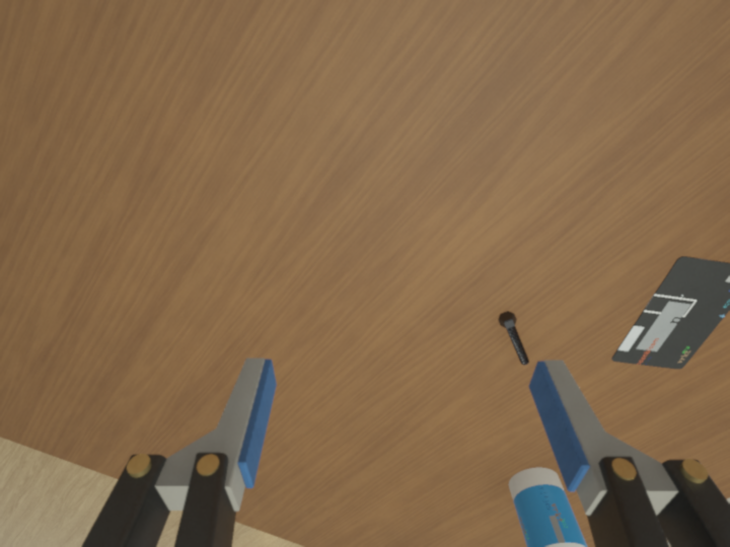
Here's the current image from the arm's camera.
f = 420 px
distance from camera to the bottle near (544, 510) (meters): 0.332
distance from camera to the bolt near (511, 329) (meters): 0.267
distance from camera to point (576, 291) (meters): 0.259
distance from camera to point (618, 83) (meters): 0.195
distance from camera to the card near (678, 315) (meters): 0.269
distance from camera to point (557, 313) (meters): 0.269
